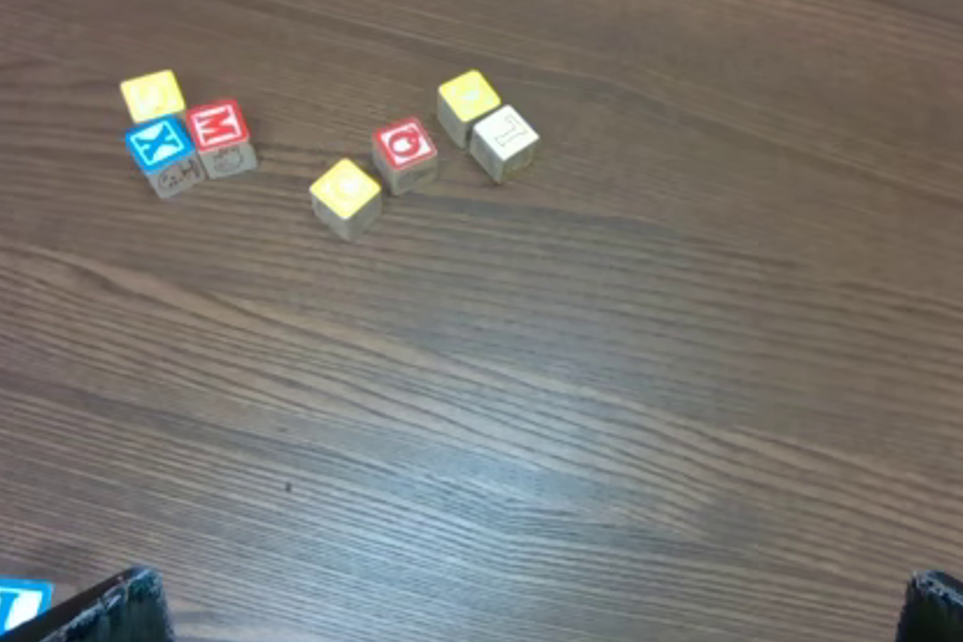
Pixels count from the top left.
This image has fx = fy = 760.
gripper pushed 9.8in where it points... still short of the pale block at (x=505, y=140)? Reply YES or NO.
YES
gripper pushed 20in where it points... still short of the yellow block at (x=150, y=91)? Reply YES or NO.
NO
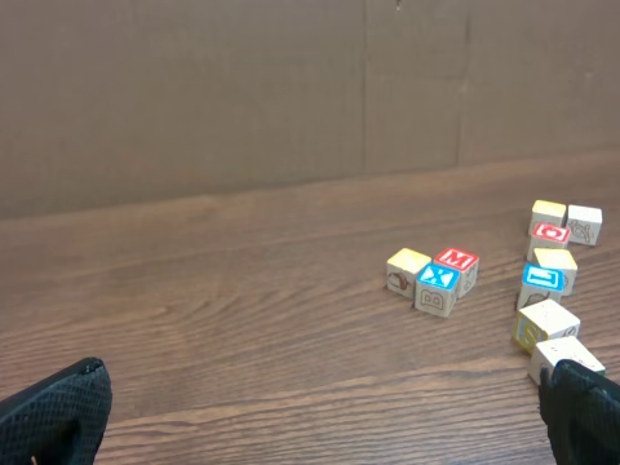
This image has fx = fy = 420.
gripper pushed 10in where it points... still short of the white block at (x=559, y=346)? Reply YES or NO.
NO
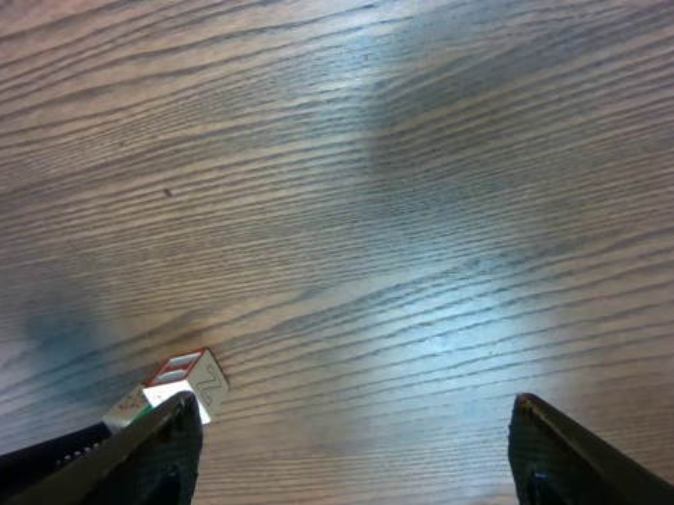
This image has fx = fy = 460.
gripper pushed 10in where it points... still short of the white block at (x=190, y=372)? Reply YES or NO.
NO
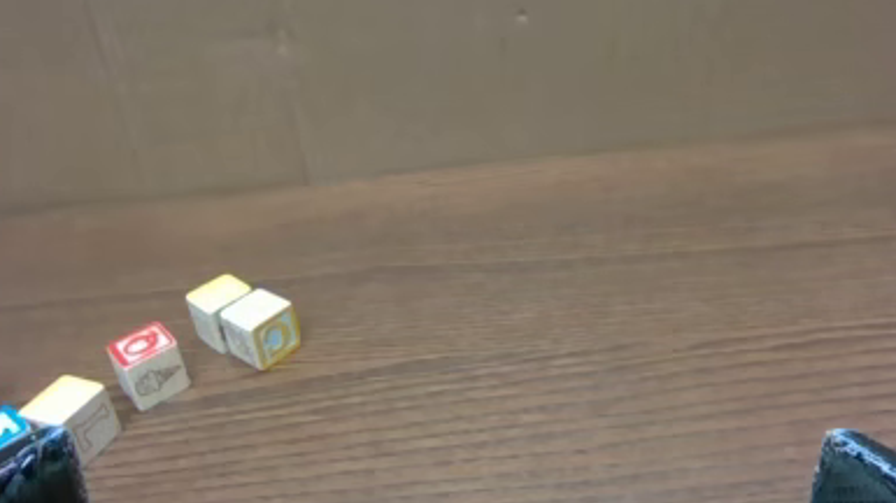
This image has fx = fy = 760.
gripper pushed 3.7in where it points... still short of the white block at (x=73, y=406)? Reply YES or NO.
YES
